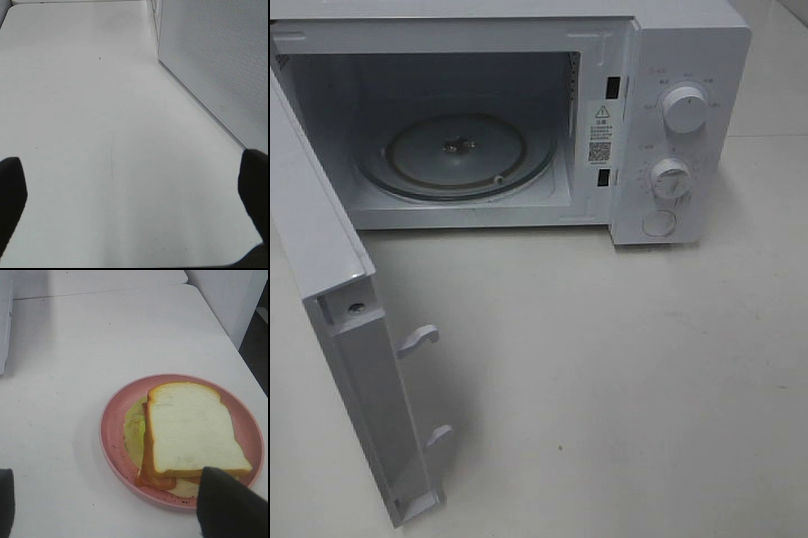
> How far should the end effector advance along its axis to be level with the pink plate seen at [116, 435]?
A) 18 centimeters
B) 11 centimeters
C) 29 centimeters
C
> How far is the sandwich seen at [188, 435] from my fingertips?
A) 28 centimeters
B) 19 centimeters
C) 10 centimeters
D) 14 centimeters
A
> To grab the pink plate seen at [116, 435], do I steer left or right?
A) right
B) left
A
